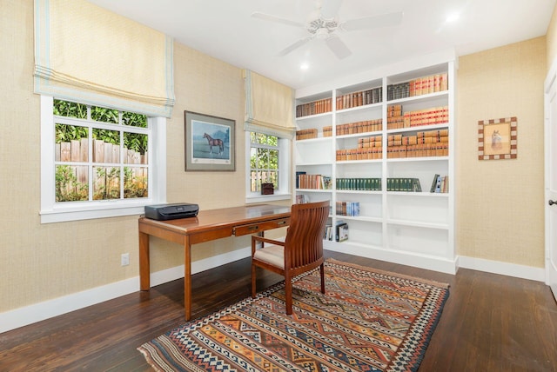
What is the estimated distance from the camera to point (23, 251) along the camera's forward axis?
209cm

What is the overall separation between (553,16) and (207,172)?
12.4 ft

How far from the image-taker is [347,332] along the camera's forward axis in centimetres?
196

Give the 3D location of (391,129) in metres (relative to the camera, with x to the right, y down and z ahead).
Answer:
(1.51, -0.75, 3.68)

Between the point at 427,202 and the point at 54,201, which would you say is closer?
the point at 54,201

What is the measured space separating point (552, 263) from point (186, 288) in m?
3.43

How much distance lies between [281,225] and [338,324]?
111cm

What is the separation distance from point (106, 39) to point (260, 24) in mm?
1400

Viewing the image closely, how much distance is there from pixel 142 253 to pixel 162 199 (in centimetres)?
58

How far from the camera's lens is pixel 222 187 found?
358 cm

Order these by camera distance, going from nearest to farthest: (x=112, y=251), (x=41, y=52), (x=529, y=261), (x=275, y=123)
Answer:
(x=41, y=52)
(x=112, y=251)
(x=529, y=261)
(x=275, y=123)

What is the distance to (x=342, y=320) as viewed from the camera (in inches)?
83.7

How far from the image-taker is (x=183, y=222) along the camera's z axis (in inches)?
96.3

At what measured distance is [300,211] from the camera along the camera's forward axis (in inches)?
87.0

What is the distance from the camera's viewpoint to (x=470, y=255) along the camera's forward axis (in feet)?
11.2

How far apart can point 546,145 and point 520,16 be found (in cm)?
130

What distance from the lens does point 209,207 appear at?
3.42 m

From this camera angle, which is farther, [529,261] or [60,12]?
[529,261]

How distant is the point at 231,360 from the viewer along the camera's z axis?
166 cm

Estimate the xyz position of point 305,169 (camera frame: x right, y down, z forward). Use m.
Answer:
(0.48, -0.29, 4.93)

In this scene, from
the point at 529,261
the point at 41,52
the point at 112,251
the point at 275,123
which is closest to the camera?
the point at 41,52

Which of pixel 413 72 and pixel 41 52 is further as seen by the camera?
pixel 413 72

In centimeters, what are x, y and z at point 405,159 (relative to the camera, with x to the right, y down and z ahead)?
(164, -34, 355)
